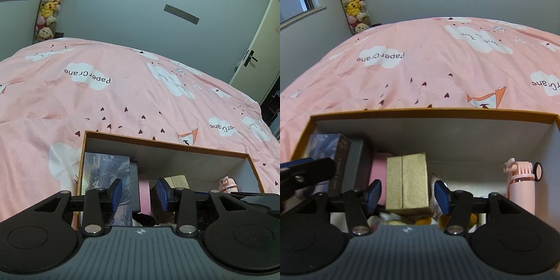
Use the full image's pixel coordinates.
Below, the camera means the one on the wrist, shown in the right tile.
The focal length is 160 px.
The camera is separated from the spot at pixel 417,204 by 5 in.
The container located at 432,113 is at a depth of 6 in.
The gold box located at 407,182 lies at roughly 5 in from the camera.
The spot at pixel 415,102 sits 12 in from the camera.
